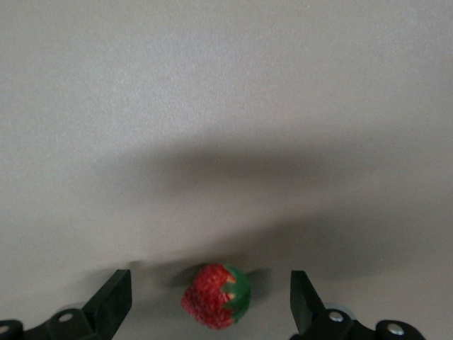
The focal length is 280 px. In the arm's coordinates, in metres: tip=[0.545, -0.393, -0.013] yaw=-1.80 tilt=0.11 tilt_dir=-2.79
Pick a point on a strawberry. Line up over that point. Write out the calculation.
Strawberry: pixel (216, 299)
Spot straight below the gripper: (211, 276)
Gap right in the image ≈ 0.002 m
Gap up in the image ≈ -0.001 m
Image right, in the arm's axes = (cos(yaw), sin(yaw)) = (cos(-1.80), sin(-1.80)) = (-0.227, -0.974)
Image up, in the arm's axes = (-sin(yaw), cos(yaw)) = (0.974, -0.227)
Move = gap right · image right + gap up · image up = 0.002 · (-0.227, -0.974) + (-0.001) · (0.974, -0.227) = (-0.001, -0.002) m
Goal = tip + move = (0.545, -0.393) + (-0.001, -0.002) = (0.544, -0.395) m
Distance to move = √((-0.001)² + (-0.002)²) = 0.002 m
Lined up already (within 0.02 m)? 0.002 < 0.02, so yes
